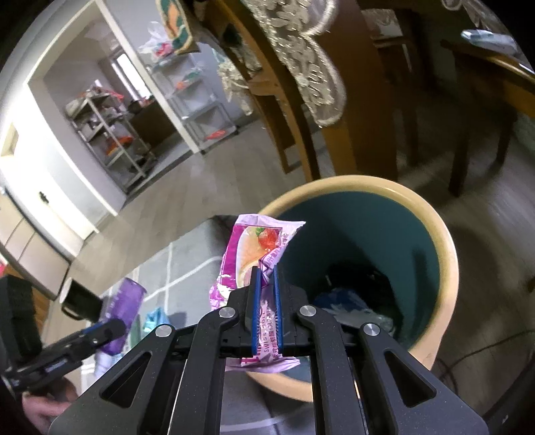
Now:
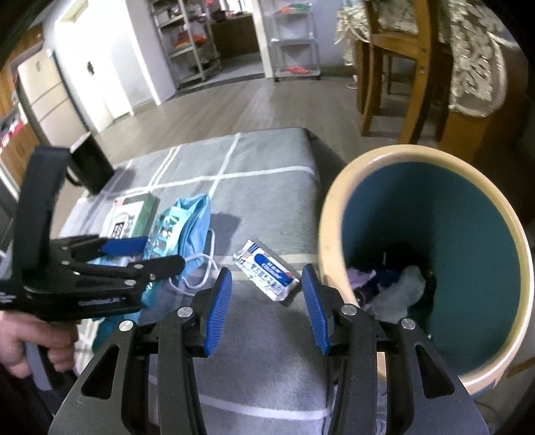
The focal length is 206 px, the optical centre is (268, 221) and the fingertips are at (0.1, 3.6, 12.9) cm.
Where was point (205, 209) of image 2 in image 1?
[162, 317]
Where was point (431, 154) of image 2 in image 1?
[305, 192]
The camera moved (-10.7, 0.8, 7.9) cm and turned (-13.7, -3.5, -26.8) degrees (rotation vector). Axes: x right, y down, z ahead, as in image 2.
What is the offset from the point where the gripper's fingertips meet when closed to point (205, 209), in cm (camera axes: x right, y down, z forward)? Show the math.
Match in image 1: (162, 317)
Lens distortion: too large to triangulate
Depth by eye ≈ 18.9 cm
Right of the camera ≈ -6.0 cm
Down from the camera ≈ -1.1 cm
Offset = (right, down, depth) - fingertips = (-6.0, -1.1, 18.9) - (0.1, 3.6, 12.9) = (-6.1, -4.7, 6.0) cm
Is that point where the fingertips would close? no
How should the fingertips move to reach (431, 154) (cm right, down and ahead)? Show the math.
Match in image 1: (305, 192)
Lens distortion: too large to triangulate
Depth by eye ≈ 18.0 cm
Right of the camera ≈ 19.5 cm
Down from the camera ≈ -8.0 cm
Offset = (right, down, depth) - fingertips = (19.5, -8.0, 18.0) - (0.1, 3.6, 12.9) = (19.4, -11.6, 5.1) cm
Is that point where the fingertips would close? no
